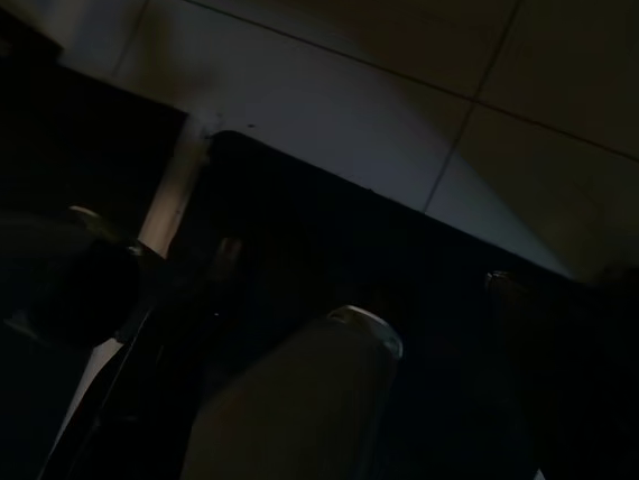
**Question:** Next, the distance between point column 428, row 137 and point column 122, row 20. Use mm.
**Answer:** About 602 mm.

**Question:** distance point column 182, row 148 and point column 557, row 153
Use mm.
**Answer:** About 582 mm, straight-line.

**Question:** Looking at this photo, would you say point column 182, row 148 is nearer to the camera than point column 557, row 153? True or false?
**Answer:** False.

**Question:** Give the depth of point column 122, row 20 relative to the camera. Use mm.
**Answer:** I'd estimate 816 mm.

**Question:** Report the point-to-point distance between point column 479, row 178 and point column 391, row 62. Use mm.
**Answer:** About 229 mm apart.

**Question:** Could you estimate how far point column 479, row 178 is from the camera? Use mm.
**Answer:** That's 659 mm.

